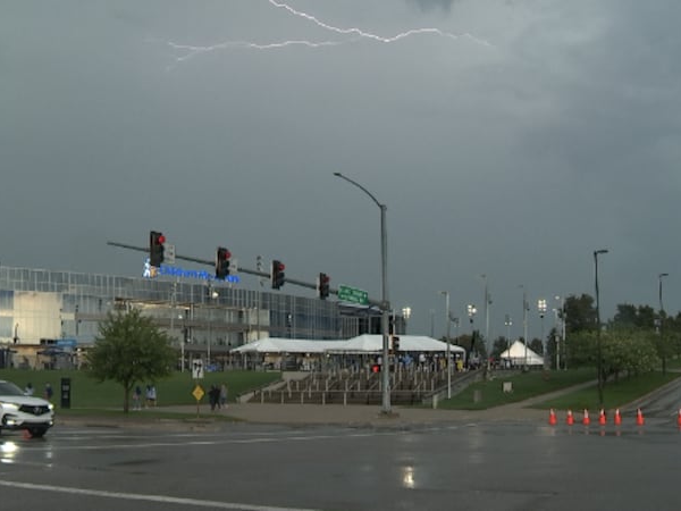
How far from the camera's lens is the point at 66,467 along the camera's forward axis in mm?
15587

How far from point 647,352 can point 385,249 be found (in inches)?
1212

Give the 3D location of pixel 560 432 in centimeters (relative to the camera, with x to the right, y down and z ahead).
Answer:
(735, 592, 2909)

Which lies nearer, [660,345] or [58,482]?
[58,482]

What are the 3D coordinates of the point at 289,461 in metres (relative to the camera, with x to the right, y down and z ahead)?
(-1.04, 4.25, 17.66)

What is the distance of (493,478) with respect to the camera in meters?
14.5

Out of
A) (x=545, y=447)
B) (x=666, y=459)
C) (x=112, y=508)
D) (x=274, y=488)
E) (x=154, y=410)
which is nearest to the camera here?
(x=112, y=508)

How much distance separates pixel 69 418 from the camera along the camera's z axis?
36.6 meters

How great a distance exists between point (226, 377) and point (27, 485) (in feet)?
187

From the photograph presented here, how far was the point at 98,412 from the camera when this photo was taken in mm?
40620

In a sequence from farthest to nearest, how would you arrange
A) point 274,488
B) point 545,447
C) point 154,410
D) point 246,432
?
point 154,410 > point 246,432 > point 545,447 > point 274,488

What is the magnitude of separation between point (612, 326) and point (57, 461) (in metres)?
67.3

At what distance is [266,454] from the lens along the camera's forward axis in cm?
1940

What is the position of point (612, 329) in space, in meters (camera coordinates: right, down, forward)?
(22.26, 6.10, 71.35)

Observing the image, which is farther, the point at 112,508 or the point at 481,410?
the point at 481,410

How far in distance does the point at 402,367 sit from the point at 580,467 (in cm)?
5563

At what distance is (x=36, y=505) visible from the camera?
11.1 metres

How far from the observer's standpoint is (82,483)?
1334 centimetres

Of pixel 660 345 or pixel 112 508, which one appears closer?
pixel 112 508

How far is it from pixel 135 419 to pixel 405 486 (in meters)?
25.0

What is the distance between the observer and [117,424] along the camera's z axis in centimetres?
3407

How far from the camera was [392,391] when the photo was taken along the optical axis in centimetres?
5443

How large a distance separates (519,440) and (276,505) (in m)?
15.0
